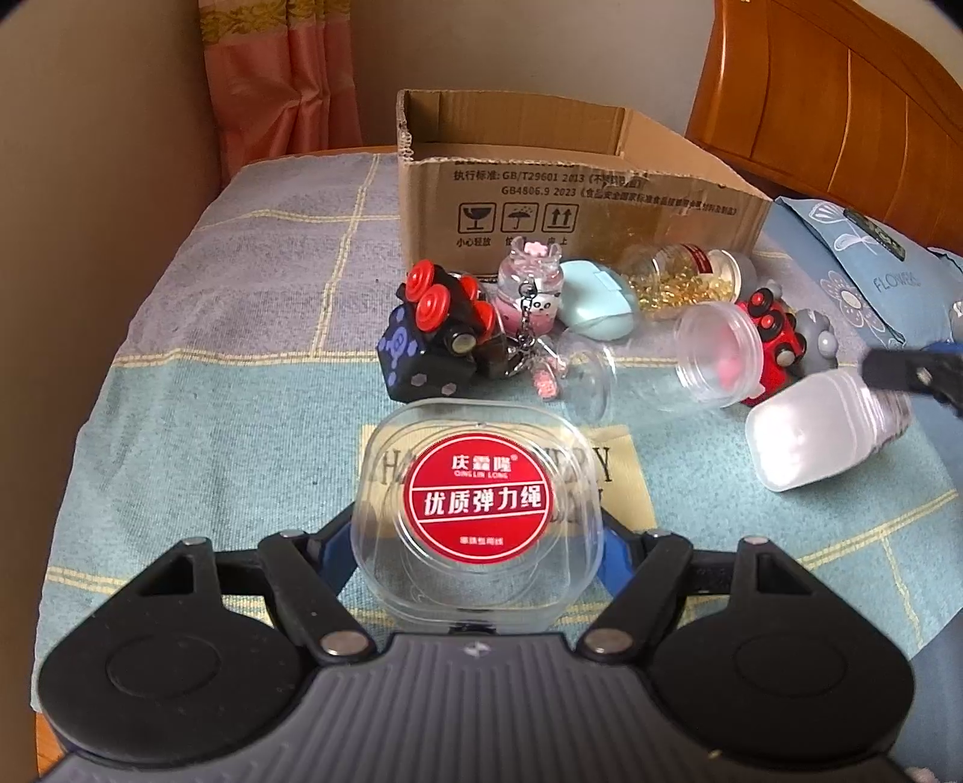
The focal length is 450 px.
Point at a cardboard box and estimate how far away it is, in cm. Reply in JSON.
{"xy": [489, 167], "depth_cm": 20.3}
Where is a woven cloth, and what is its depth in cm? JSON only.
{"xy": [242, 395], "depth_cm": 19.2}
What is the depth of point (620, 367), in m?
0.225
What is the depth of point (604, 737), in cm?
4.1
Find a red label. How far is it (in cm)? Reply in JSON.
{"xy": [476, 493], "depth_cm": 12.3}
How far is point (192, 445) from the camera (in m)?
0.171
